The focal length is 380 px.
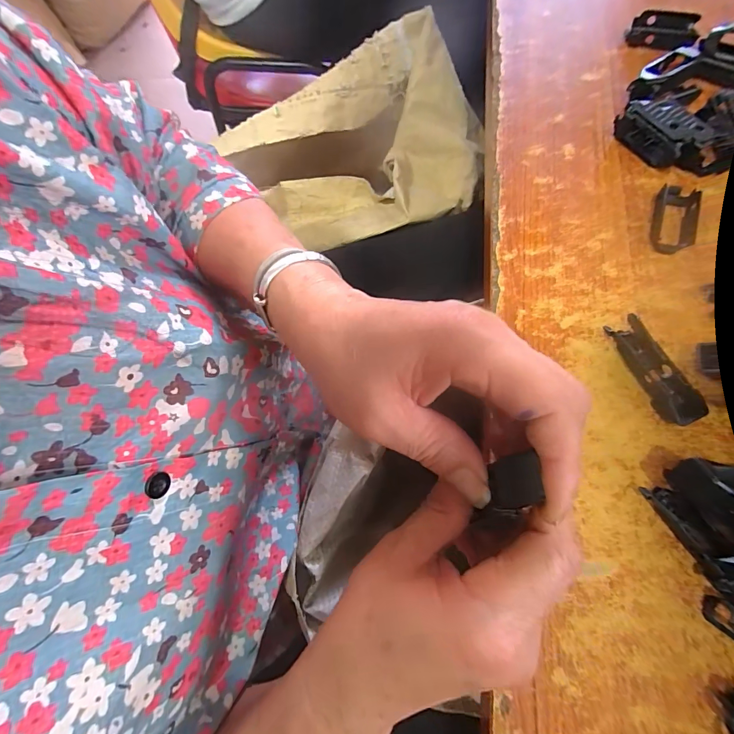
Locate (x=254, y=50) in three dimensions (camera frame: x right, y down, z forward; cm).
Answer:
(-18.2, -51.0, 61.2)

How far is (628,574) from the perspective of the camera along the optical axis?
0.203 meters

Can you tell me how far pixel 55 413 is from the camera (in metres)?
0.150

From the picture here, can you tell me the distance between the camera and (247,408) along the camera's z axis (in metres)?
0.238

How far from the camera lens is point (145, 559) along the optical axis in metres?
0.170

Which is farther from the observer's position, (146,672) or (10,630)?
(146,672)

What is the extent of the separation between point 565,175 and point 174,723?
41.5 cm

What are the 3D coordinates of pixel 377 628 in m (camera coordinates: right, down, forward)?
(0.004, 0.103, 0.149)

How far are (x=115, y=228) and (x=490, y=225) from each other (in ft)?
0.760

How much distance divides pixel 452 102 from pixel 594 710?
596 mm

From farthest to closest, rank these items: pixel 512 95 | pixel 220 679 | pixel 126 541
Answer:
1. pixel 512 95
2. pixel 220 679
3. pixel 126 541

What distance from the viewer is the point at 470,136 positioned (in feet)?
1.638

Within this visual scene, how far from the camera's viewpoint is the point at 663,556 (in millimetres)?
204

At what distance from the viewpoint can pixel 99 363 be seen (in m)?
0.151

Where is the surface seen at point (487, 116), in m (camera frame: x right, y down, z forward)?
(0.097, -0.202, 0.306)

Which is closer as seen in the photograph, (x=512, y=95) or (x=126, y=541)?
(x=126, y=541)

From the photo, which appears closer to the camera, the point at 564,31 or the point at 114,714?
the point at 114,714

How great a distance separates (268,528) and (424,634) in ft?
0.581

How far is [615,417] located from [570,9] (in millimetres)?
347

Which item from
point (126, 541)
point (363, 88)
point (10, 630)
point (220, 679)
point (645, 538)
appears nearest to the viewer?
point (10, 630)

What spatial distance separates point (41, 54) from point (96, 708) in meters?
0.272

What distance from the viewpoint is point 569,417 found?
0.132 metres

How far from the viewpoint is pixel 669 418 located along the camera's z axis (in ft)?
0.732
